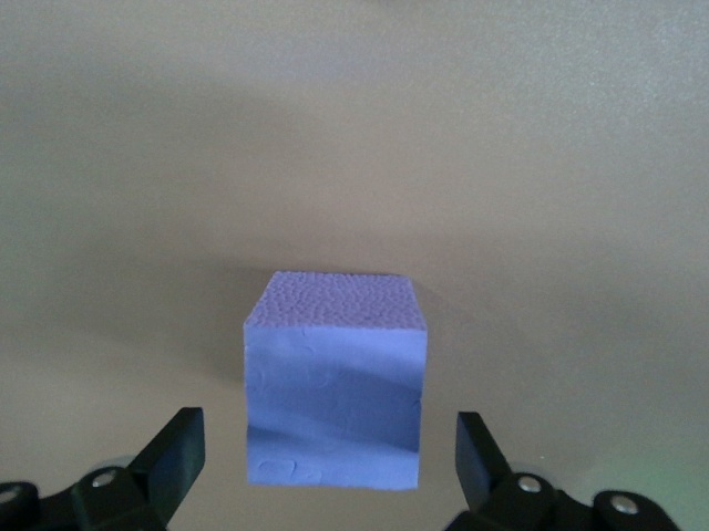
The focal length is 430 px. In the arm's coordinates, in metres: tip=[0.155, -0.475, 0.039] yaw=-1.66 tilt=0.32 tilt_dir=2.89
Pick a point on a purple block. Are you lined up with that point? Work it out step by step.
Purple block: at (335, 382)
Spot straight below the gripper: (331, 432)
Offset right in the image ≈ 0.005 m
Offset up in the image ≈ 0.035 m
Image right, in the arm's axes = (cos(yaw), sin(yaw)) = (cos(-1.66), sin(-1.66)) = (-0.089, -0.996)
Image up, in the arm's axes = (-sin(yaw), cos(yaw)) = (0.996, -0.089)
Move = offset right × image right + offset up × image up = 0.005 × (-0.089, -0.996) + 0.035 × (0.996, -0.089) = (0.034, -0.008) m
Goal = tip + move = (0.155, -0.475) + (0.034, -0.008) = (0.189, -0.483) m
Distance to move = √(0.034² + (-0.008)²) = 0.035 m
Lined up (within 0.02 m)? 0.035 ≥ 0.02, so no
